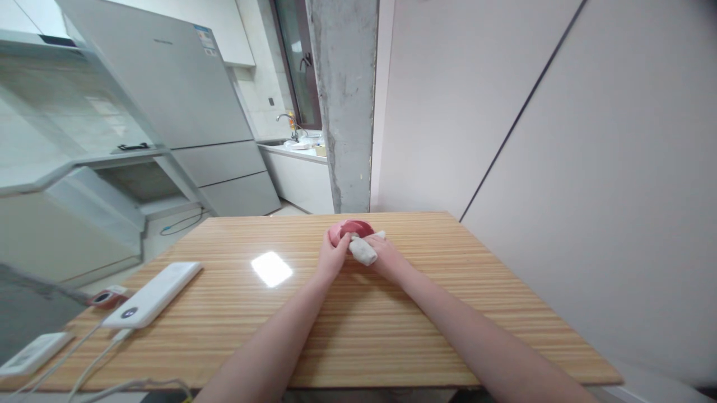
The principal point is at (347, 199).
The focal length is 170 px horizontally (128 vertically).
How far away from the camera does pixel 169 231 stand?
176.9 centimetres

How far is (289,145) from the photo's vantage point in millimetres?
1241

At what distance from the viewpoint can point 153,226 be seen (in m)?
1.82

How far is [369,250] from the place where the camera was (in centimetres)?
32.4

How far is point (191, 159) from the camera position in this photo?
1.18m

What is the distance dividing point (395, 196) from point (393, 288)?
1.794 ft

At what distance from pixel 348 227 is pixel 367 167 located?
37.9cm

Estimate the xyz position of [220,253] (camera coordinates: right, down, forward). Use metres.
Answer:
(-0.371, 0.211, 0.505)

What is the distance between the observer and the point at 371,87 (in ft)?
1.69

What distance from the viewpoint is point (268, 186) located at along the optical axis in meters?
1.65

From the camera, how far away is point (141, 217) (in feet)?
5.98

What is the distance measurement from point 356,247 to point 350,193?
561mm

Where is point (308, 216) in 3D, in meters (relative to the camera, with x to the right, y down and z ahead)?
(-0.133, 0.080, 0.598)

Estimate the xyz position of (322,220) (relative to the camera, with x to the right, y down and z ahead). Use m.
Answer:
(-0.084, 0.095, 0.596)

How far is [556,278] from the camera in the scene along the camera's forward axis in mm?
590
